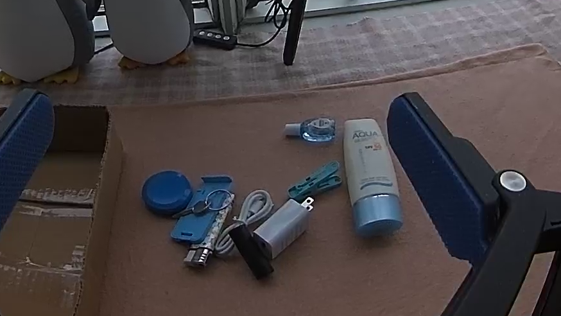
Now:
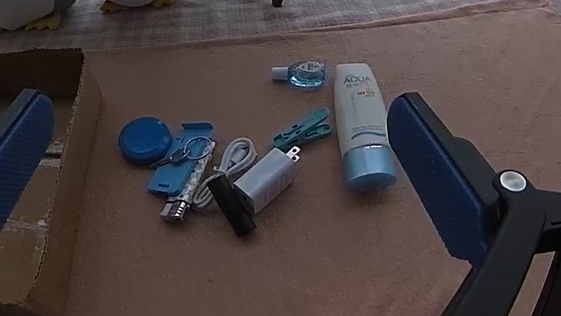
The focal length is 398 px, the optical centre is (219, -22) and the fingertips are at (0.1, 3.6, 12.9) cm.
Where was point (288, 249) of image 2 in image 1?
[303, 290]
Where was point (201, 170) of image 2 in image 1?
[221, 220]
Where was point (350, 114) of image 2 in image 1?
[359, 166]
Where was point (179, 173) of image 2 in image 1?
[201, 223]
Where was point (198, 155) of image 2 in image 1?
[218, 206]
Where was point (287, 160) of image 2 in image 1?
[301, 209]
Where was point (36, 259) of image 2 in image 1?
[66, 303]
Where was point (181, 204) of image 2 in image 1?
[204, 251]
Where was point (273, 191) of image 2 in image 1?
[289, 238]
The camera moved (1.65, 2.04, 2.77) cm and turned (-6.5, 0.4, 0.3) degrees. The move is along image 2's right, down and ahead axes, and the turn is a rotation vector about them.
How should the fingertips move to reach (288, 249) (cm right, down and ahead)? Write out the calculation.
In image 1: (303, 290)
Lens distortion: too large to triangulate
Depth by eye ≈ 24.7 cm
Right of the camera ≈ 5.3 cm
Down from the camera ≈ 20.5 cm
Offset = (right, down, depth) - fingertips = (5.3, 20.5, 24.7) - (0.1, 3.6, 12.9) = (5.2, 16.9, 11.8) cm
Between the fingers? no
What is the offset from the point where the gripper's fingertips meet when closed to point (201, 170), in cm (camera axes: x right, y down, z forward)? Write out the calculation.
In image 1: (221, 220)
Lens distortion: too large to triangulate
Depth by eye ≈ 30.7 cm
Right of the camera ≈ -1.5 cm
Down from the camera ≈ 16.2 cm
Offset = (right, down, depth) - fingertips = (-1.5, 16.2, 30.7) - (0.1, 3.6, 12.9) = (-1.6, 12.6, 17.8) cm
Between the fingers? no
